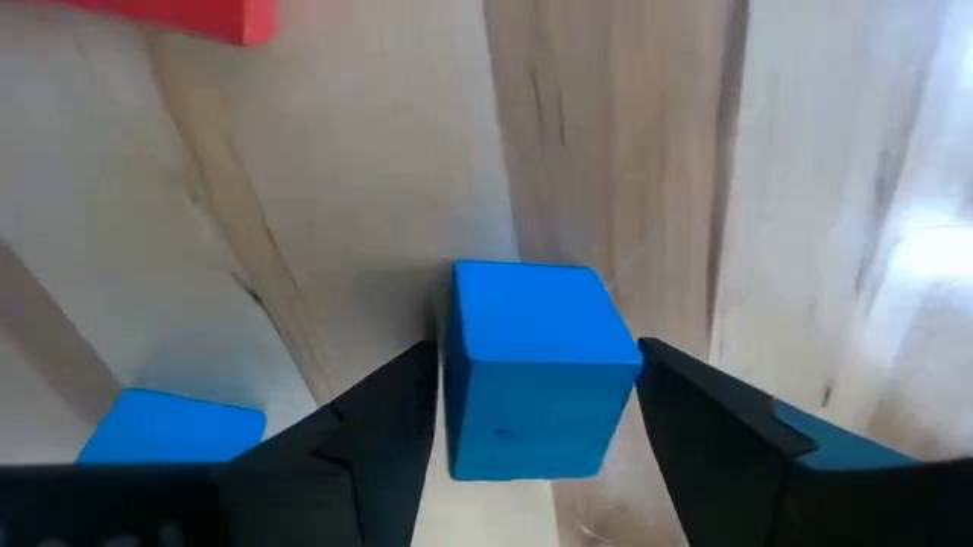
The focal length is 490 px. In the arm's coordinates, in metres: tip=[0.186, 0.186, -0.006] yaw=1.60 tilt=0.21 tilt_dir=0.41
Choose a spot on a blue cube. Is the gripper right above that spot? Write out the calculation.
Blue cube: at (541, 350)
Going straight down, the gripper lands at: (544, 358)
Gap right in the image ≈ -0.004 m
Gap up in the image ≈ 0.020 m
Image right, in the arm's axes = (cos(yaw), sin(yaw)) = (cos(1.60), sin(1.60)) = (-0.029, 1.000)
Image up, in the arm's axes = (-sin(yaw), cos(yaw)) = (-1.000, -0.029)
Move = gap right × image right + gap up × image up = -0.004 × (-0.029, 1.000) + 0.020 × (-1.000, -0.029) = (-0.020, -0.005) m
New position = tip + move = (0.186, 0.186) + (-0.020, -0.005) = (0.166, 0.181) m
Length of the move = √((-0.020)² + (-0.005)²) = 0.021 m
Lined up (within 0.02 m)? 0.021 ≥ 0.02, so no
